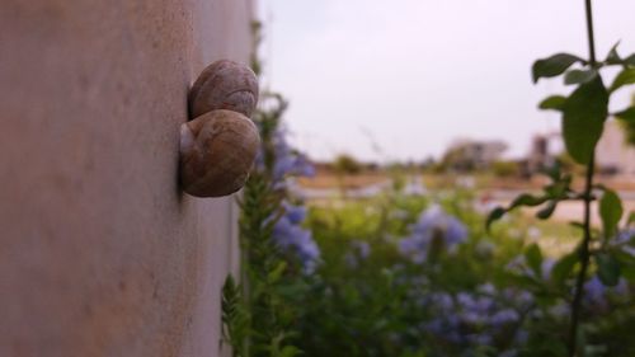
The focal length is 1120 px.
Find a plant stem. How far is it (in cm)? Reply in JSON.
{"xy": [584, 262], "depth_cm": 66.5}
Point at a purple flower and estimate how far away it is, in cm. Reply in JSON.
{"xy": [433, 235], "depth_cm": 127.0}
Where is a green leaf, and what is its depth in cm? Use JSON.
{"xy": [584, 120], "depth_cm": 61.2}
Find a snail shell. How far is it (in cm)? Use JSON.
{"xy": [217, 153], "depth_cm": 40.7}
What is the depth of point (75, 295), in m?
0.347
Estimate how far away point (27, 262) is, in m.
0.335
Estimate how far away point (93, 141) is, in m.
0.354
